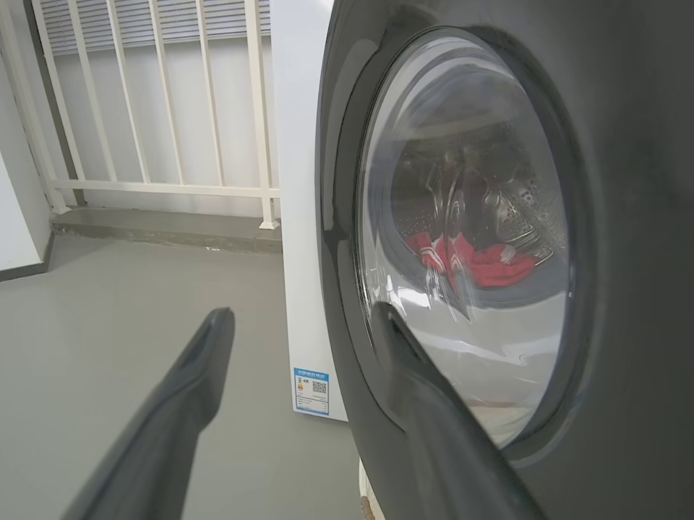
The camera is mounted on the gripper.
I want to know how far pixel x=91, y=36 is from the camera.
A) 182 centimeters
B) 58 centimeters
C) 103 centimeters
C
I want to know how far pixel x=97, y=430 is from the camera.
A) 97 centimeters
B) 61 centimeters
B
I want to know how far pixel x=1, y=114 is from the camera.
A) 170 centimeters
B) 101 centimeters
B
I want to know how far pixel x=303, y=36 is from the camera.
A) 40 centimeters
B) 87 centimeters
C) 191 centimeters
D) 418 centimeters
A
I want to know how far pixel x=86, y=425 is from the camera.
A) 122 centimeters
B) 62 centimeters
B
